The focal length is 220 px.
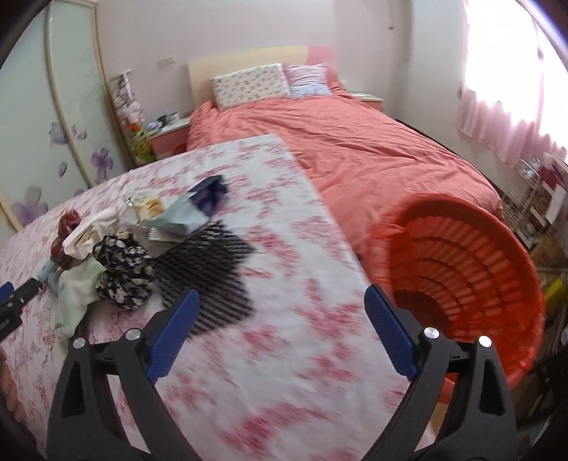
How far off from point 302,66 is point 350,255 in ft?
7.37

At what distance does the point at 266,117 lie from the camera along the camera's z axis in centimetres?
134.4

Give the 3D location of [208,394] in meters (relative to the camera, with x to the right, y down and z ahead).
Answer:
(-0.051, 0.113, 0.114)

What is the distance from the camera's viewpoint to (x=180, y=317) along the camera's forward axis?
3.32 inches

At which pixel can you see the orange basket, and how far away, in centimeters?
(461, 277), 28.8 centimeters

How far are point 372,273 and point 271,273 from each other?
9.3 centimetres

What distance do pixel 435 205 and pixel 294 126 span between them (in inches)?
44.35

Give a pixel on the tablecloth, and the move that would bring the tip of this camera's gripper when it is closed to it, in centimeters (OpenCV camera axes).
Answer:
(284,354), offset (0.0, 4.9, 0.6)

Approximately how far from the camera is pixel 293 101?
5.403 feet

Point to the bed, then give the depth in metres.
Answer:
(355, 141), 0.992 metres

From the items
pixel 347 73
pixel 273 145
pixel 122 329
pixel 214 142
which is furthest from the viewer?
pixel 347 73

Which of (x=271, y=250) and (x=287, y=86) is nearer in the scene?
(x=271, y=250)

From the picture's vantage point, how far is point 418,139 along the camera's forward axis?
1.04 m

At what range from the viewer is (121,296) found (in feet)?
0.47

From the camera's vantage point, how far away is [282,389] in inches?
4.61

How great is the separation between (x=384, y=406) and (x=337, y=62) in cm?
274.6

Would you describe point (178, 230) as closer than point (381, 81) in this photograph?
Yes

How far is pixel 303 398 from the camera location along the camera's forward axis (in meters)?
0.11

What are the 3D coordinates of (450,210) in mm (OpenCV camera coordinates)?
(251, -33, 255)

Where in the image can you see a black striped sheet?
(209,277)

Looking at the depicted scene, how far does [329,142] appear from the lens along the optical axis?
39.34 inches
